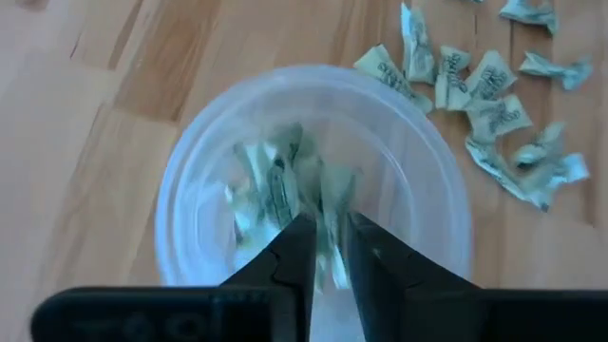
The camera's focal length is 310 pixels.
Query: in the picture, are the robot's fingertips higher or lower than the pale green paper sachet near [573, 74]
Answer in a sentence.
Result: In the picture, the robot's fingertips appear lower than the pale green paper sachet near [573, 74].
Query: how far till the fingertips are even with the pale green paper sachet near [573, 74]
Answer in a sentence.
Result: I'd say 15.8 centimetres.
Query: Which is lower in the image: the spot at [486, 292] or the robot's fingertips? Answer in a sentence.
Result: The spot at [486, 292] is lower in the image.
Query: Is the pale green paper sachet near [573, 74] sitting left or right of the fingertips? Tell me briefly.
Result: My answer: right.
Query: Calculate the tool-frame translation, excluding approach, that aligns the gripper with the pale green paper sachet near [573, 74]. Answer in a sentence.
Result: Move 20.1 centimetres right and 4.7 centimetres up.
